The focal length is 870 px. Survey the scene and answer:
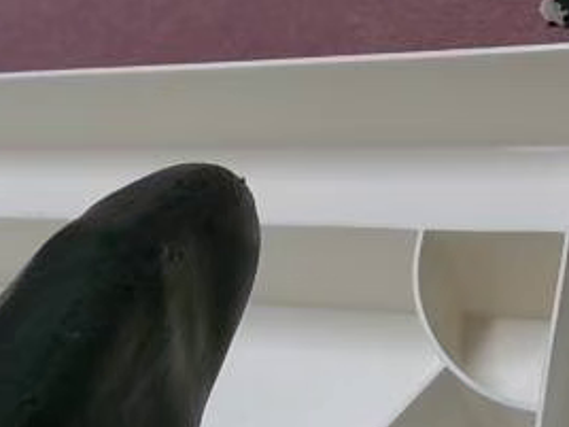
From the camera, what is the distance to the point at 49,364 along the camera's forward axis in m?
0.066

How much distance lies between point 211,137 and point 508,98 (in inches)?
3.94

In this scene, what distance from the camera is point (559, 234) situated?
0.554ft

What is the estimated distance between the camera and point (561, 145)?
0.736 ft

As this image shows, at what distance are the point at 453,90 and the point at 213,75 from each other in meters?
0.073

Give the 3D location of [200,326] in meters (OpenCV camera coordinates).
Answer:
(-0.008, 0.011, 0.087)

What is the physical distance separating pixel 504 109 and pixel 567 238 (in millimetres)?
70

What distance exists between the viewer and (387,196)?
0.794 ft

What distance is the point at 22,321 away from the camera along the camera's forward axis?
0.228 feet

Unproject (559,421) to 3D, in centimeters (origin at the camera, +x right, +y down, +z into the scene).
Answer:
(5.1, 3.8, 15.7)

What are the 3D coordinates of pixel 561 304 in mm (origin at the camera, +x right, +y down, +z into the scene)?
(53, 17, 160)

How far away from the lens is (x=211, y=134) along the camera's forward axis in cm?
27.8

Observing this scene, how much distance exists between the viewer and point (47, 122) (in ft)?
0.996

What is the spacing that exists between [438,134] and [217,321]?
6.30 inches

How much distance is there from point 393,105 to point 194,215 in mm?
158

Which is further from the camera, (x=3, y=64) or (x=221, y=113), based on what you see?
(x=3, y=64)

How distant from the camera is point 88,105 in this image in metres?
0.289

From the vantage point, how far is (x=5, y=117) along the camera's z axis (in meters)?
0.311
